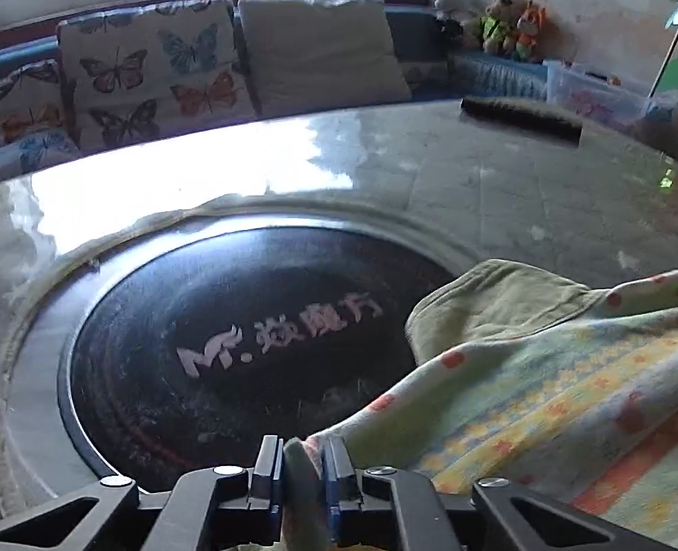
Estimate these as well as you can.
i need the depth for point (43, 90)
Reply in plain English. By my estimate, point (43, 90) is 1370 mm from the camera.
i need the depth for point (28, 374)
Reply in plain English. By my estimate, point (28, 374) is 225 mm from the camera.
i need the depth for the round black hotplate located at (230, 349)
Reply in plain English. By my estimate, the round black hotplate located at (230, 349) is 252 mm from the camera.
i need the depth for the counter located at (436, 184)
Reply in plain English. By my estimate, the counter located at (436, 184) is 428 mm from the camera.
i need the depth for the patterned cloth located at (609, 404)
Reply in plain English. By my estimate, the patterned cloth located at (609, 404) is 171 mm from the camera.
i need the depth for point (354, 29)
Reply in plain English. By my estimate, point (354, 29) is 1776 mm from the camera.
